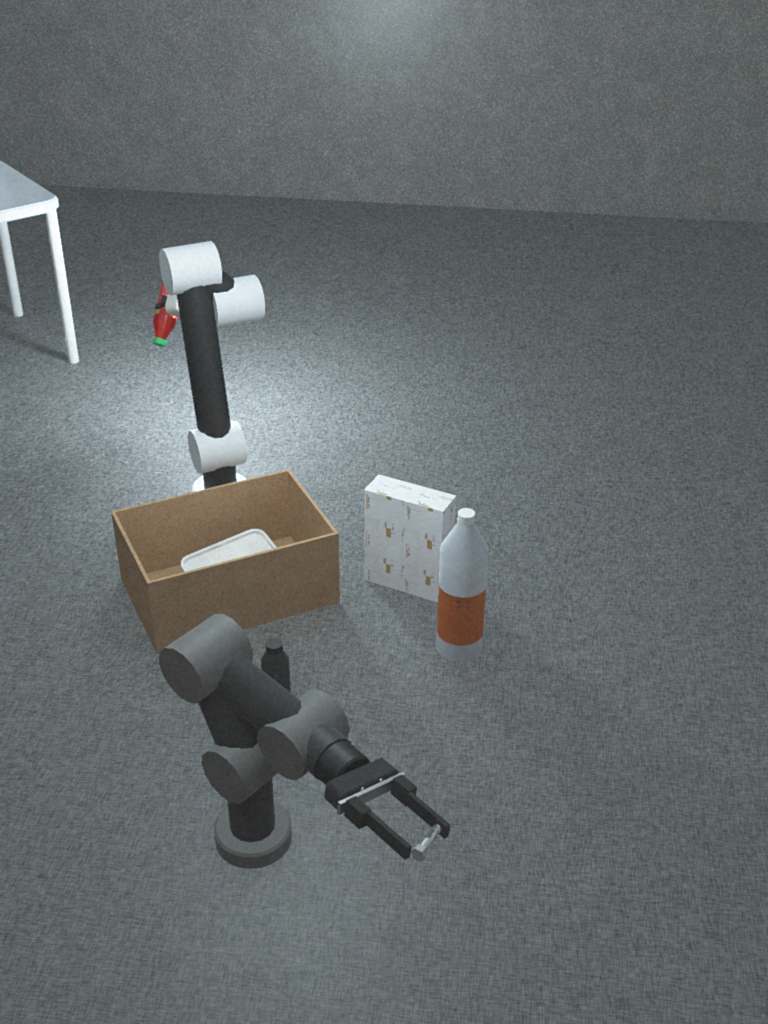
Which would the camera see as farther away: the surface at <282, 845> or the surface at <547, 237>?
surface at <547, 237>

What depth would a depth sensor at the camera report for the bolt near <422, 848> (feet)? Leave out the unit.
5.0

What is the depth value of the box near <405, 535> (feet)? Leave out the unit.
7.6

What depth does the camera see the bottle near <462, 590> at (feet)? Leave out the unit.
7.0

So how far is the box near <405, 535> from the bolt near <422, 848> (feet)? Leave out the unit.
2.9

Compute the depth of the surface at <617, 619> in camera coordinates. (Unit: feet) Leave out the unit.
7.7

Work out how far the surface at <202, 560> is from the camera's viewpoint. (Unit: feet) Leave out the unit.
7.9

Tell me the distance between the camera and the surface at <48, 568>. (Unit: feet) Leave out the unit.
8.1

